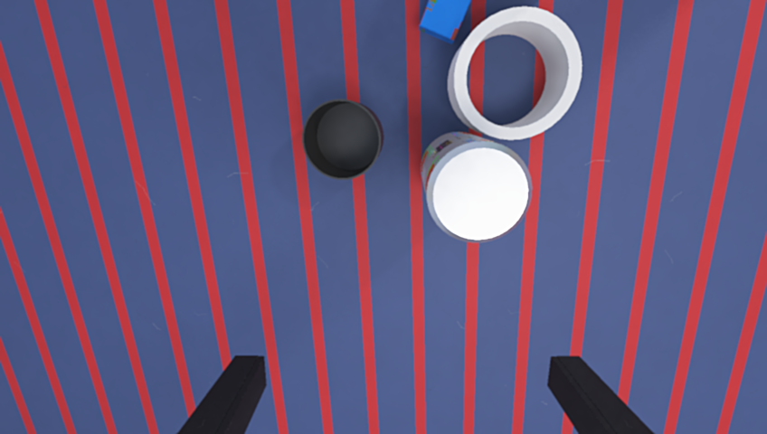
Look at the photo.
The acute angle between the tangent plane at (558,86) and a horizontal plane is 90°.
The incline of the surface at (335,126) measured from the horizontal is 0°.
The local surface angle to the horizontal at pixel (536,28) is 90°.
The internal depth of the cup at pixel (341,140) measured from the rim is 4 centimeters.
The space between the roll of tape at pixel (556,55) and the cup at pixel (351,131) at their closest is 6 centimeters.
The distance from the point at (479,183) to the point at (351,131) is 16 centimeters.
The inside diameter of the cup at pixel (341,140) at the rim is 6 centimeters.
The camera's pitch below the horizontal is 74°.
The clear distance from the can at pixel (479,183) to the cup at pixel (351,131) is 4 centimeters.
